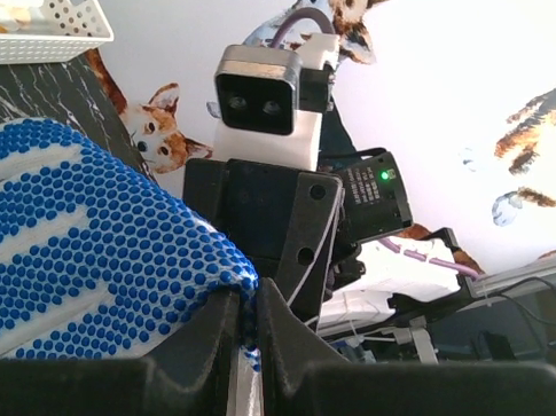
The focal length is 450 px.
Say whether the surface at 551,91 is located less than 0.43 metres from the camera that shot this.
No

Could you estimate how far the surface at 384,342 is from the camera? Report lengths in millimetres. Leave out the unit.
859

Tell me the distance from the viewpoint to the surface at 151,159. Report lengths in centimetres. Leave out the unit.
83.2

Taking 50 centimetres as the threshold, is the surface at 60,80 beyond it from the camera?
Yes

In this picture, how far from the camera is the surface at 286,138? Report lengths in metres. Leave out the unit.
0.244

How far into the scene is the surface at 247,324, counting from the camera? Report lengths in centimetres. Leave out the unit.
12.3

